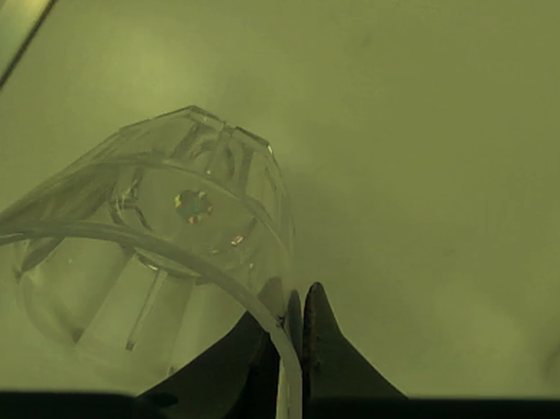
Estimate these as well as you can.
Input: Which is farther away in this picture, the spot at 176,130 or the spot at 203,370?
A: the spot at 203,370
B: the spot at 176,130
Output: B
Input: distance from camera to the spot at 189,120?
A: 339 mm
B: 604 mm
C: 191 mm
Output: A
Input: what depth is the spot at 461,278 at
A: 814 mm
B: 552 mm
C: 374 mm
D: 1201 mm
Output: C
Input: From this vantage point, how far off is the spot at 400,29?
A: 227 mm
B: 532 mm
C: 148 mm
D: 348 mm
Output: D
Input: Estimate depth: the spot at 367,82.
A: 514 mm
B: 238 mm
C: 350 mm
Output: C
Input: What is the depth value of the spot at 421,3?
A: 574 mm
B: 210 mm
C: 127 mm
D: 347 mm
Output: D
